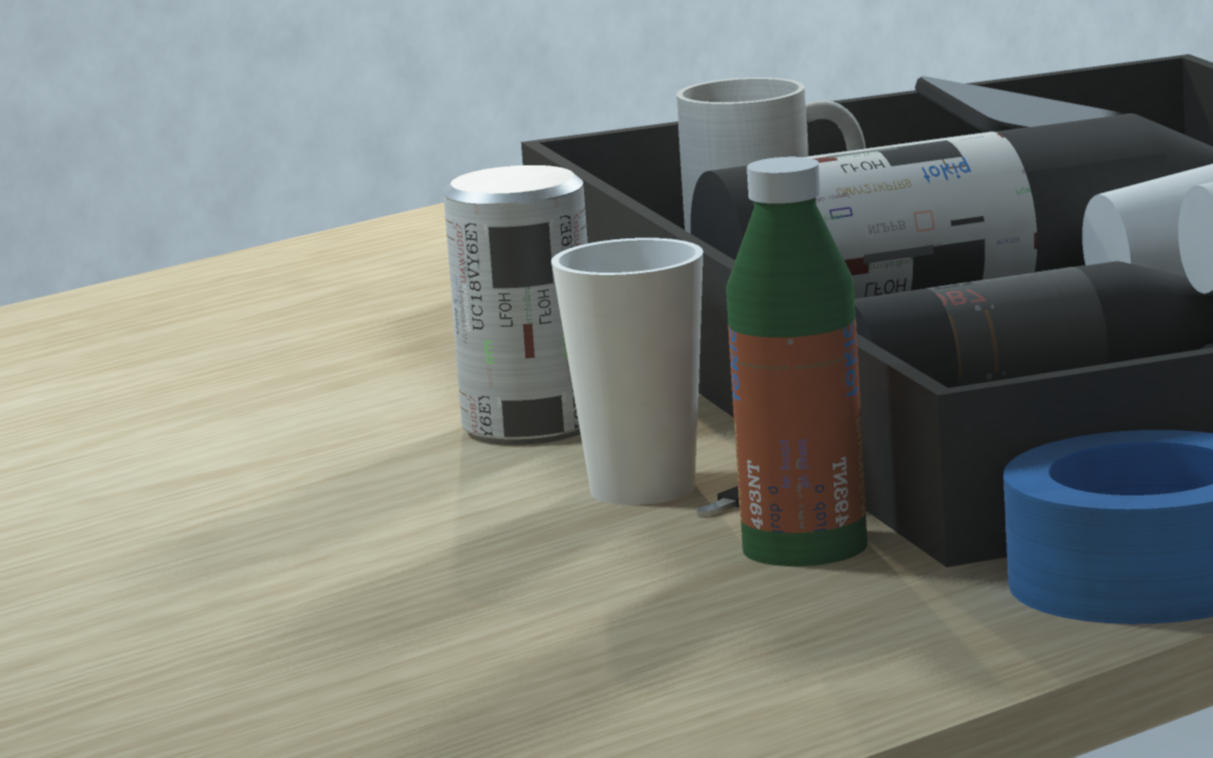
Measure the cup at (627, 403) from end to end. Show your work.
Physical span ≈ 12.2 cm
Opposite edges: (627, 239), (627, 504)
Apparent span = 504 - 239 = 265 px
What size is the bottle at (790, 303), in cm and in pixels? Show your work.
Physical span ≈ 17.3 cm
Opposite edges: (782, 157), (805, 566)
Apparent span = sqrt((805 - 782)^2 + (566 - 157)^2) = 410 px
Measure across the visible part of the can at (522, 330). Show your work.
Physical span ≈ 13.2 cm
Opposite edges: (511, 167), (531, 444)
Apparent span = sqrt((531 - 511)^2 + (444 - 167)^2) = 278 px
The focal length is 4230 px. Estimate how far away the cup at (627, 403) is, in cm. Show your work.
Depth = focal length * physical span / apparent span = 4230 * 12.2 / 265 = 194.7 cm
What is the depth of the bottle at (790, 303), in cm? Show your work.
Depth = focal length * physical span / apparent span = 4230 * 17.3 / 410 = 178.5 cm
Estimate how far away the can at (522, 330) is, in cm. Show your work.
Depth = focal length * physical span / apparent span = 4230 * 13.2 / 278 = 200.8 cm
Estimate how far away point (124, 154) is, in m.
4.326
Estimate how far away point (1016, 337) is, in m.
1.962
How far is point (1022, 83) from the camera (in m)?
2.383
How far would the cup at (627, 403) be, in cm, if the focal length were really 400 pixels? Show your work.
Depth = focal length * physical span / apparent span = 400 * 12.2 / 265 = 18.4 cm
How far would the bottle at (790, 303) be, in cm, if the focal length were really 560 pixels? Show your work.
Depth = focal length * physical span / apparent span = 560 * 17.3 / 410 = 23.6 cm
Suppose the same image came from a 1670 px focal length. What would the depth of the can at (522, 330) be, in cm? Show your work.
Depth = focal length * physical span / apparent span = 1670 * 13.2 / 278 = 79.3 cm
